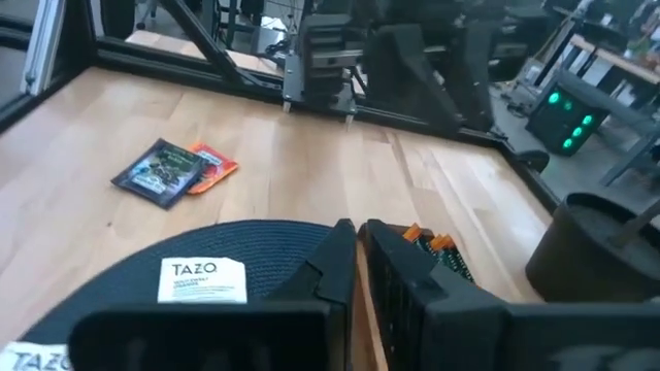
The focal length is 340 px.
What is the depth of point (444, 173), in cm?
52.4
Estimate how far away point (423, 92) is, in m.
0.213
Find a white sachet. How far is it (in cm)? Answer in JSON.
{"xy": [204, 280], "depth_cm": 27.2}
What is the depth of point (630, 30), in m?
3.033
